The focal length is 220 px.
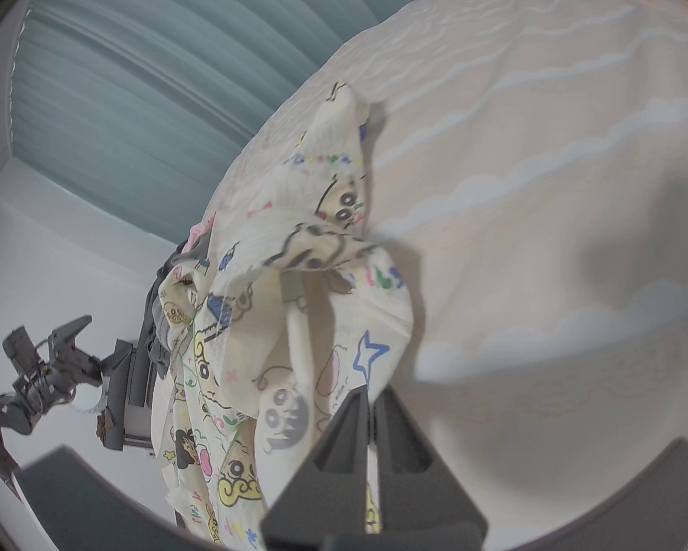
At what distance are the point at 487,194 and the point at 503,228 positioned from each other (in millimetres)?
21

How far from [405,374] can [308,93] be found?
76.6 cm

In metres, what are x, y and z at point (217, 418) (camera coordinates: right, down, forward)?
(-0.080, 0.088, 0.114)

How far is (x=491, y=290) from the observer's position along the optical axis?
0.241ft

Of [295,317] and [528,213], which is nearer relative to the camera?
[528,213]

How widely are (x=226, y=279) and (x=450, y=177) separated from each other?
0.395 feet

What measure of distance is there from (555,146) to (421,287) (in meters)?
0.095

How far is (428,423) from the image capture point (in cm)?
7.4

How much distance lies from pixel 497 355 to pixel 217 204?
1.053m

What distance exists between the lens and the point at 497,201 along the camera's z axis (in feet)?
0.270

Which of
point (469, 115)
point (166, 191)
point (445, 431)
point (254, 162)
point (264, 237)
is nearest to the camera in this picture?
point (445, 431)

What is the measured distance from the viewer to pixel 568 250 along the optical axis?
56 mm

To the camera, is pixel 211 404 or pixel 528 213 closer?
pixel 528 213

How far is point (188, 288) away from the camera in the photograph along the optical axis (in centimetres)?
28.9

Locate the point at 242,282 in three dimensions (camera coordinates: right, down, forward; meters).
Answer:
(-0.042, 0.003, 0.088)

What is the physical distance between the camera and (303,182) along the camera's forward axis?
0.458ft

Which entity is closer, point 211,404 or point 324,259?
point 324,259

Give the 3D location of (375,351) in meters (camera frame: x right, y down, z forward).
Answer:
(0.012, 0.030, 0.084)

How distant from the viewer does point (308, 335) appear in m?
0.106

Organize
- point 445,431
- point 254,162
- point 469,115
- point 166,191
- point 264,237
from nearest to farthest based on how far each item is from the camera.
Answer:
point 445,431, point 264,237, point 469,115, point 254,162, point 166,191

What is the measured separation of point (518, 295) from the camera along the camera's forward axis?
0.216 ft

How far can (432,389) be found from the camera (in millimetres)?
76

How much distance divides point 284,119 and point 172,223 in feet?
6.645
